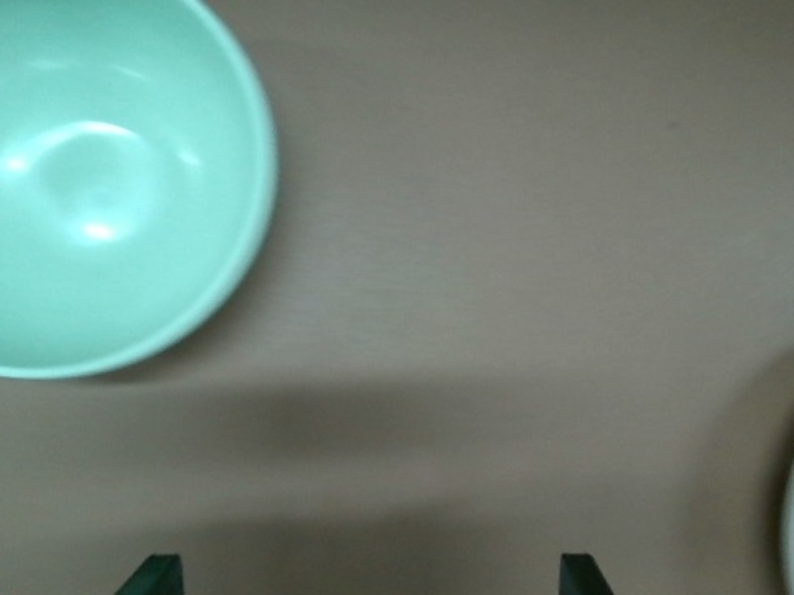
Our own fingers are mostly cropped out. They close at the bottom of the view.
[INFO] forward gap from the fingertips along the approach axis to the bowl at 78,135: 8.1 centimetres
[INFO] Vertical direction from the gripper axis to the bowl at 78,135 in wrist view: up
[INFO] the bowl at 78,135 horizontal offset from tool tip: left by 11.3 centimetres
